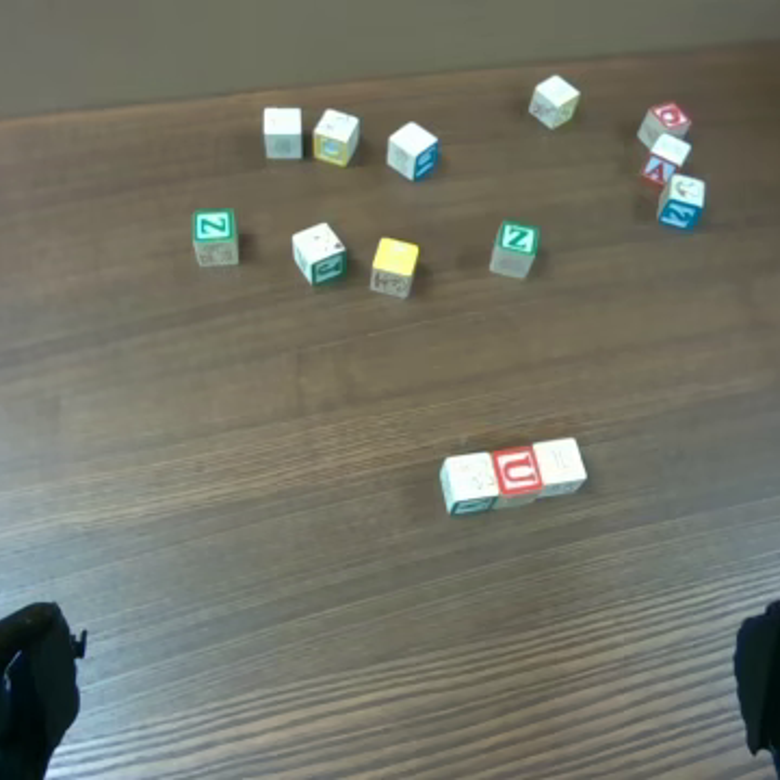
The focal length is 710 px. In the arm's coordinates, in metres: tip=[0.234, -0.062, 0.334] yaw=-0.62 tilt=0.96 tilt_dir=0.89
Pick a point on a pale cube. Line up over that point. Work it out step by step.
Pale cube: at (466, 469)
Spot straight below the gripper: (358, 739)
Error right in the picture ~ 0.063 m
Error up in the picture ~ 0.158 m
Picture right, in the arm's axes = (cos(yaw), sin(yaw)) = (cos(-0.62), sin(-0.62)) = (0.814, -0.581)
Picture up, in the arm's axes = (-sin(yaw), cos(yaw)) = (0.581, 0.814)
Move = error right * picture right + error up * picture up = 0.063 * (0.814, -0.581) + 0.158 * (0.581, 0.814) = (0.143, 0.092) m
Target = tip + move = (0.234, -0.062) + (0.143, 0.092) = (0.377, 0.030) m
Length of the move = sqrt(0.143**2 + 0.092**2) = 0.170 m
Lined up already (within 0.02 m)? 0.170 >= 0.02, so no
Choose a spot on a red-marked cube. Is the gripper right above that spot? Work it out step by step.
Red-marked cube: at (514, 462)
Spot straight below the gripper: (358, 739)
Error right in the picture ~ 0.094 m
Error up in the picture ~ 0.163 m
Picture right, in the arm's axes = (cos(yaw), sin(yaw)) = (cos(-0.62), sin(-0.62)) = (0.814, -0.581)
Picture up, in the arm's axes = (-sin(yaw), cos(yaw)) = (0.581, 0.814)
Move = error right * picture right + error up * picture up = 0.094 * (0.814, -0.581) + 0.163 * (0.581, 0.814) = (0.171, 0.078) m
Target = tip + move = (0.234, -0.062) + (0.171, 0.078) = (0.405, 0.016) m
Length of the move = sqrt(0.171**2 + 0.078**2) = 0.188 m
Lined up (within 0.02 m)? 0.188 >= 0.02, so no
